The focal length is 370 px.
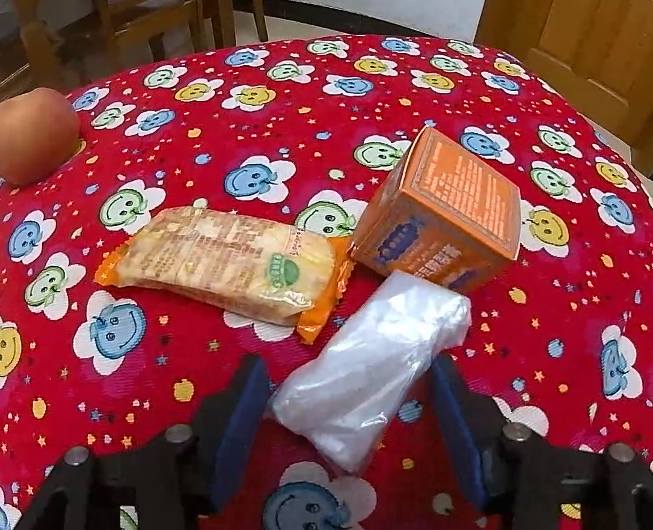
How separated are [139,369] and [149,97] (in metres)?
0.221

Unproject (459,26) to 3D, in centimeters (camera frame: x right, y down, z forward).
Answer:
(55.7, -104.6, 129.3)

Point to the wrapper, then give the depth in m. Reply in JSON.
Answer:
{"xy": [225, 262], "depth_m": 0.134}

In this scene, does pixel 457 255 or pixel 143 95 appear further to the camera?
pixel 143 95

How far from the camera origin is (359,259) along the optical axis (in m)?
0.141

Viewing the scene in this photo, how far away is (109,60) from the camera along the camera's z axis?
813 mm

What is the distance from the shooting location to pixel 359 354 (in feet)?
0.356

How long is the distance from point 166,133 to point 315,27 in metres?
1.874

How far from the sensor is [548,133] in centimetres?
23.3

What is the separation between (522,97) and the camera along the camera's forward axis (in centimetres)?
26.4

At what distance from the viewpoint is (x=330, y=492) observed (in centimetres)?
10.7

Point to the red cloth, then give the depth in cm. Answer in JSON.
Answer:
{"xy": [297, 121], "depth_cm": 21.9}

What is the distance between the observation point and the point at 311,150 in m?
0.202

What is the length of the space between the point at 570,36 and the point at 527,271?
67.94 inches

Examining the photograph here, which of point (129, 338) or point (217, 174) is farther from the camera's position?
point (217, 174)

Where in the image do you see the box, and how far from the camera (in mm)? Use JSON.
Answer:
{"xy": [441, 217], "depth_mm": 109}

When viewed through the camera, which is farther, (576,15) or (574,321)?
(576,15)

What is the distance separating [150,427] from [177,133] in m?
0.176

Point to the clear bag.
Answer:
(372,356)

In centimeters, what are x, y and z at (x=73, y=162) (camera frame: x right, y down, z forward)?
(-17.5, -7.0, 20.4)

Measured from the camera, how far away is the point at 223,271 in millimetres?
131
